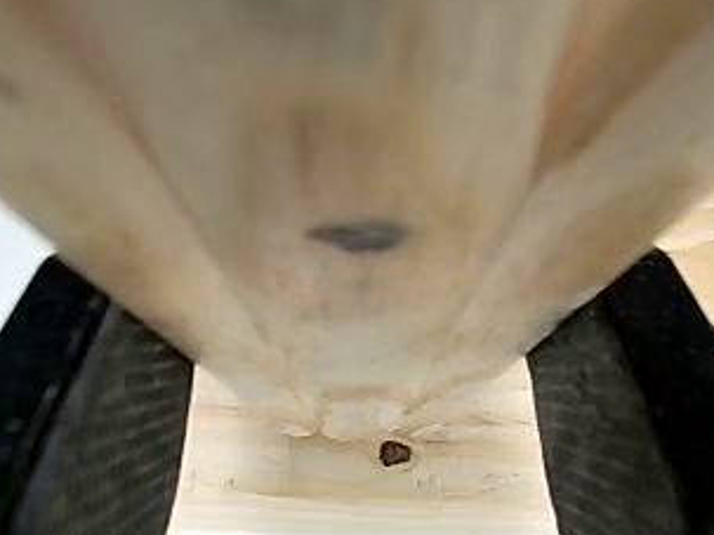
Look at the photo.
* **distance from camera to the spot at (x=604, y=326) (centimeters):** 6.7
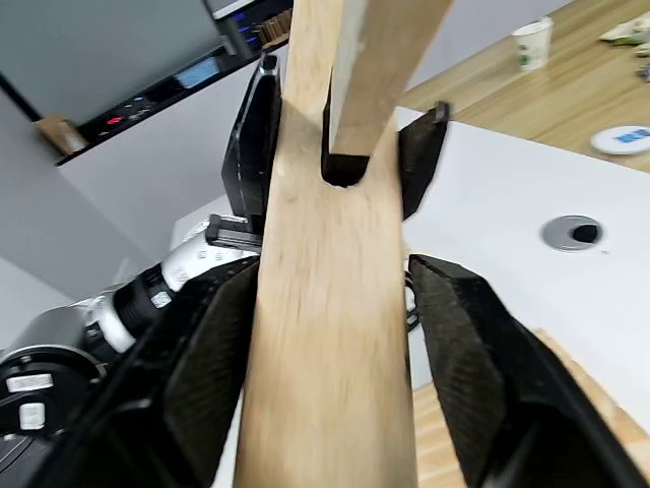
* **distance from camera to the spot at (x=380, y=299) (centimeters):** 8.6
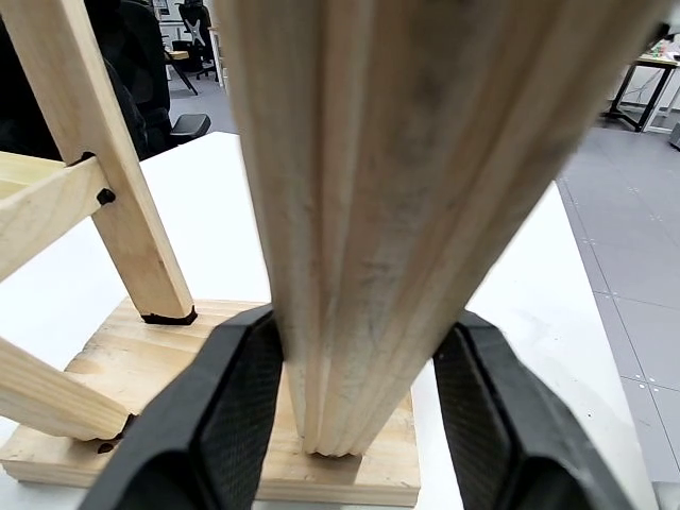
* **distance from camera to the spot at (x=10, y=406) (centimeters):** 12.1
